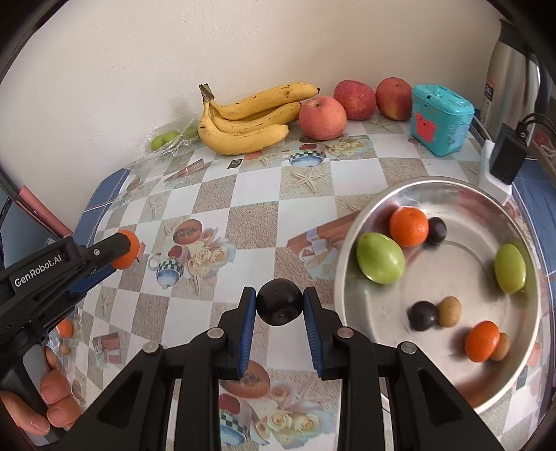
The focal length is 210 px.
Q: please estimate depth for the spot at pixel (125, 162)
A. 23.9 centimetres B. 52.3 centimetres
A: B.
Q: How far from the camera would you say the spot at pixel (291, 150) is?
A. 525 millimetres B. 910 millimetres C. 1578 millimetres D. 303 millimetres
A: D.
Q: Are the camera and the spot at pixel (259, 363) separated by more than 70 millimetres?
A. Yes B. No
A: A.
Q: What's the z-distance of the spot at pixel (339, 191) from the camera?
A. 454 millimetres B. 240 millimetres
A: B.
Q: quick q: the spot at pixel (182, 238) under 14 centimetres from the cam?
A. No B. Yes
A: A.
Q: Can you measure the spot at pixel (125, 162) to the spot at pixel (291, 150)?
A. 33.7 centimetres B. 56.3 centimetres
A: B.
